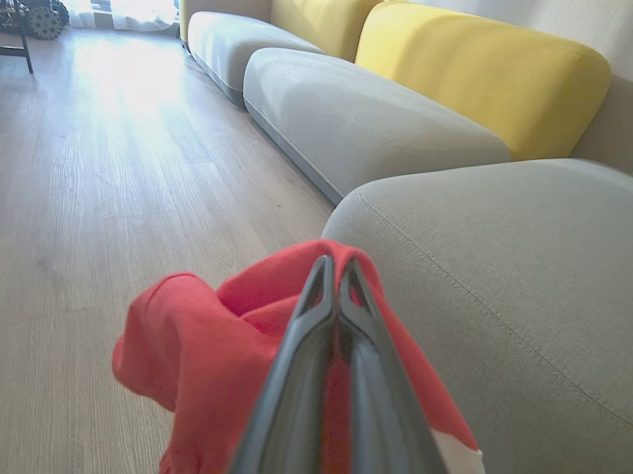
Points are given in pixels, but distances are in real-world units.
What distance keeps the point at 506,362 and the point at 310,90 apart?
101.3 cm

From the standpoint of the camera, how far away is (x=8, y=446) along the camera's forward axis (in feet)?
1.553

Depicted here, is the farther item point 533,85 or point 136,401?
point 533,85

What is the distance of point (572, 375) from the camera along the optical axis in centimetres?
31.4

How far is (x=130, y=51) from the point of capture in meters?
2.336

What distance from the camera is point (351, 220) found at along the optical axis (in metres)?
0.558

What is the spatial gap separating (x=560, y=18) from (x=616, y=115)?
451mm

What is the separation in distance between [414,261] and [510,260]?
0.128m

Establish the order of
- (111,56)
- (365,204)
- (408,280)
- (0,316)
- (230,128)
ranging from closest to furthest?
(408,280), (365,204), (0,316), (230,128), (111,56)

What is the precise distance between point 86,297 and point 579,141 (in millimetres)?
1606

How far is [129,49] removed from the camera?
2398 mm

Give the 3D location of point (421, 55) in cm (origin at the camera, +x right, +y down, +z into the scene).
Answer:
(44.9, -78.3, 132.6)

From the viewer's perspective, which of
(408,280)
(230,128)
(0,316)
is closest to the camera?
(408,280)

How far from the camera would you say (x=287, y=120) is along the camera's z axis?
1201mm

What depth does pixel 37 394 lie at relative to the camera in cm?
53.7

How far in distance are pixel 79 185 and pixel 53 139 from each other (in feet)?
1.205

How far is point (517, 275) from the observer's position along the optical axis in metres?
0.399

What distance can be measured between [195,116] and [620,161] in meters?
1.766

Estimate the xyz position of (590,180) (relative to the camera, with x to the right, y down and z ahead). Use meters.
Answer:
(0.687, -0.143, 0.739)

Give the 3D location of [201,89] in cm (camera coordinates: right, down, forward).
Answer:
(-66.1, -85.0, 188.5)

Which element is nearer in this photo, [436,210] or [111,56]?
[436,210]

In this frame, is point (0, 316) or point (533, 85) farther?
point (533, 85)

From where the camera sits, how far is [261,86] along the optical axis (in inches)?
54.34
